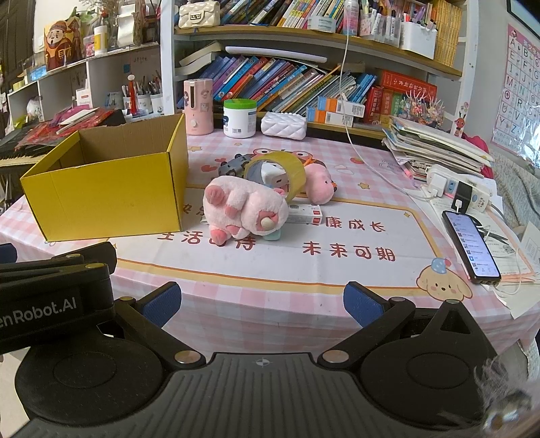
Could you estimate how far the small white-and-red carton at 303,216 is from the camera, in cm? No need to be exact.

Somewhere near 37 cm.

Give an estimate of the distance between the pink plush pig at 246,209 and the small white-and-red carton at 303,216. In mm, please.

It's about 106 mm.

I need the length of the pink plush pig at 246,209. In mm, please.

close to 101 mm

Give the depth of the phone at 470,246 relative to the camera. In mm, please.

About 310 mm from the camera.

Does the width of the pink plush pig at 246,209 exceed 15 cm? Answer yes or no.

No

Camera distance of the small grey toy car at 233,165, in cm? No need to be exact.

About 43 cm from the camera.

